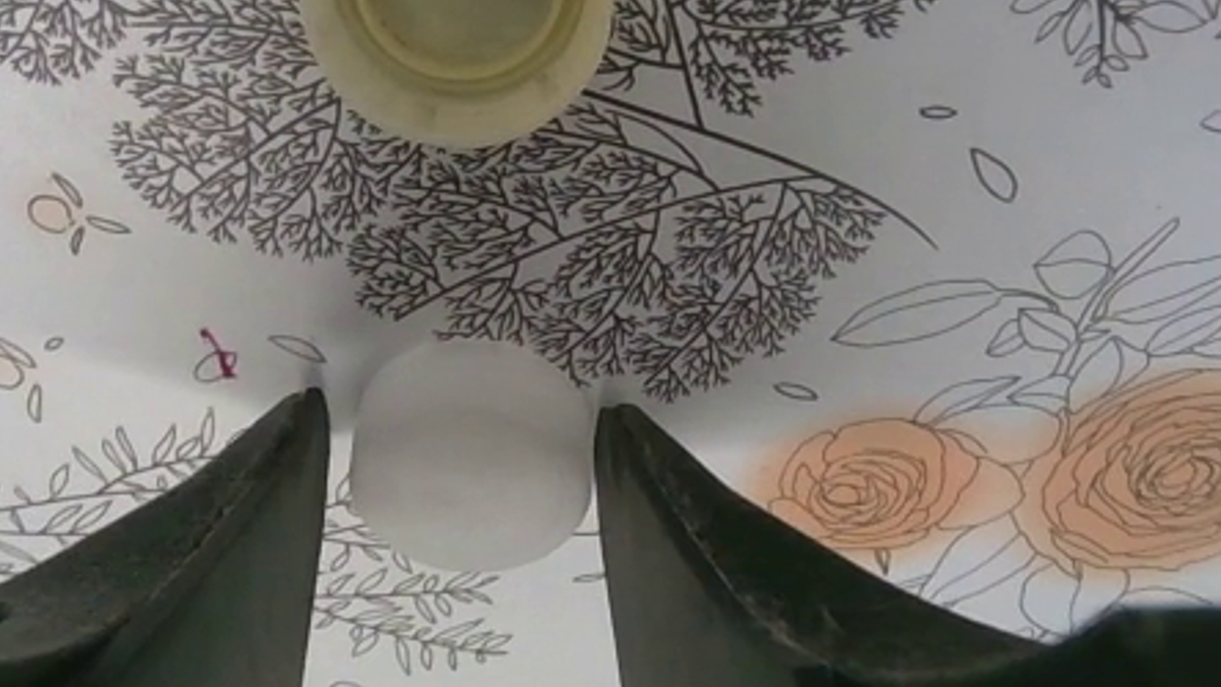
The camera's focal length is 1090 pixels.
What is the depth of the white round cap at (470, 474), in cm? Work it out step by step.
Actual size ≈ 3.2 cm
Endpoints: (462, 571), (483, 341)
Size in pixels = sqrt((483 - 462)^2 + (571 - 341)^2) = 231 px
Distance from the camera = focal length * actual size / size in pixels = 1090 * 3.2 / 231 = 15.1 cm
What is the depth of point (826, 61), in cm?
11.8
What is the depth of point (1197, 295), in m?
0.133
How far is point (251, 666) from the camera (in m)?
0.095
